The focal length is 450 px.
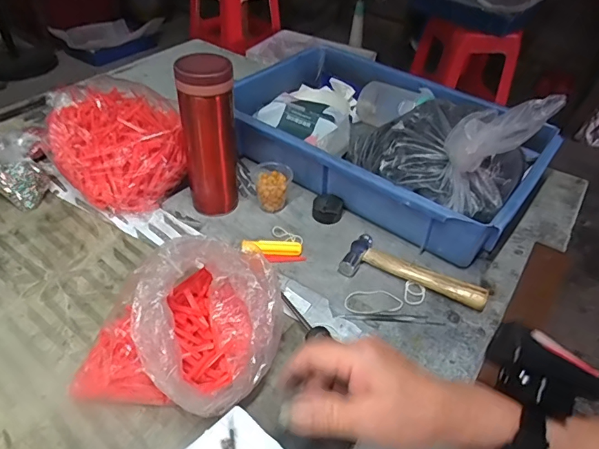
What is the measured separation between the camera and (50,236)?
0.528 metres

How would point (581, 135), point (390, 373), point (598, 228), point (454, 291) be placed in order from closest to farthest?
1. point (390, 373)
2. point (454, 291)
3. point (598, 228)
4. point (581, 135)

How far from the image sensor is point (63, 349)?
41.9 centimetres

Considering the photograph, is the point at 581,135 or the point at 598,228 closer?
the point at 598,228

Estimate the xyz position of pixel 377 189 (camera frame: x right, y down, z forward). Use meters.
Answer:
(0.090, -0.040, 0.513)

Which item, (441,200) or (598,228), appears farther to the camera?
(598,228)

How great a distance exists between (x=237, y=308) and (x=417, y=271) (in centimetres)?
20.5

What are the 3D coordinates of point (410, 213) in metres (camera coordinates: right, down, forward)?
(0.127, -0.012, 0.508)

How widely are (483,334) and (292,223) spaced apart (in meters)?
0.256

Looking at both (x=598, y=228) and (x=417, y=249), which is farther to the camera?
(x=598, y=228)

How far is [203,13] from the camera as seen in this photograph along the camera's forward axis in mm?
2208

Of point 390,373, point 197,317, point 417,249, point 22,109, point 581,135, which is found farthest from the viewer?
point 581,135

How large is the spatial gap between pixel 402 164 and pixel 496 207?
0.365 feet

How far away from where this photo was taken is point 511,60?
72.47 inches

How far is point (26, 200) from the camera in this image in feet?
1.808

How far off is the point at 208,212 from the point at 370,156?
0.716 ft

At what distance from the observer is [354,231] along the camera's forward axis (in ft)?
1.818

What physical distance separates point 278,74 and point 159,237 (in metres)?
0.388

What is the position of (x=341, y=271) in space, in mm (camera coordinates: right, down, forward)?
(47, 54, 507)

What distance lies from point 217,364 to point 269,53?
74.30 inches

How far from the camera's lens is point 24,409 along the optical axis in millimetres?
378

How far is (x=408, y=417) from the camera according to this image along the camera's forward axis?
26.7 cm

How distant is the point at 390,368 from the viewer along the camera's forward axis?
0.920 feet
